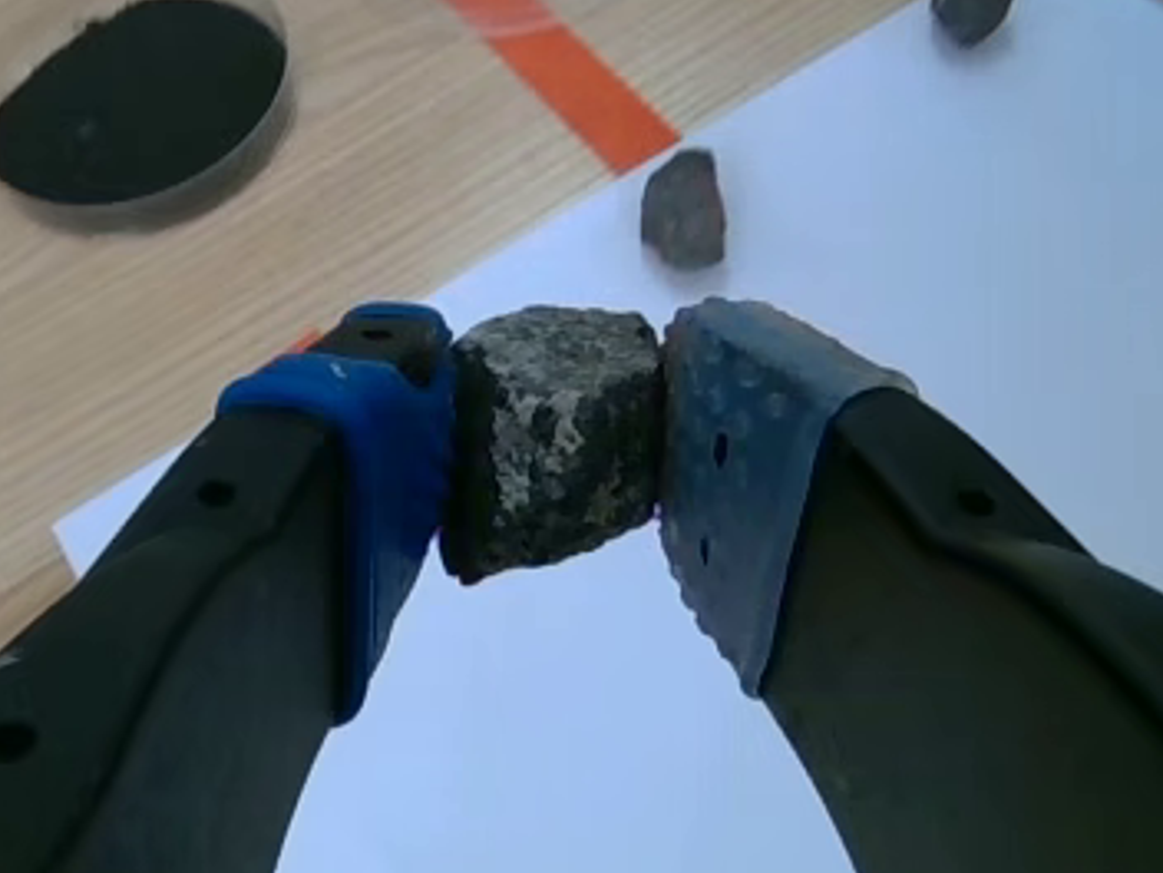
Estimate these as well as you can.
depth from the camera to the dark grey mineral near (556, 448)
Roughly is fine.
0.14 m

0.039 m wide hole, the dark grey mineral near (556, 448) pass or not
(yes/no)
Yes

